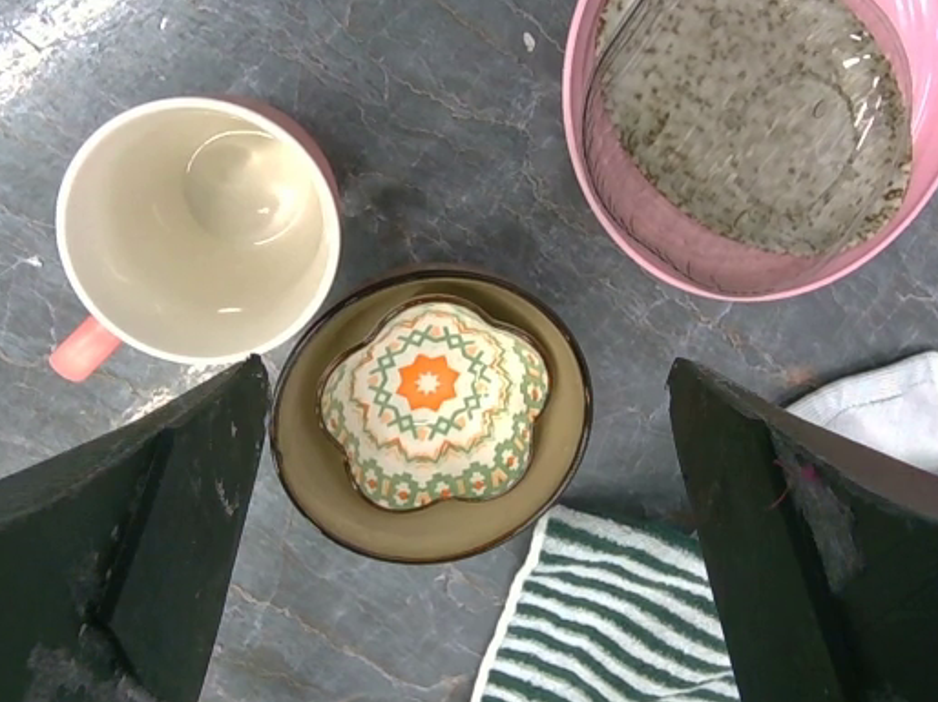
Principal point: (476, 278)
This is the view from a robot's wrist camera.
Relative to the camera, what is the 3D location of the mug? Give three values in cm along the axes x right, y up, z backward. -11.9, 2.6, -30.4
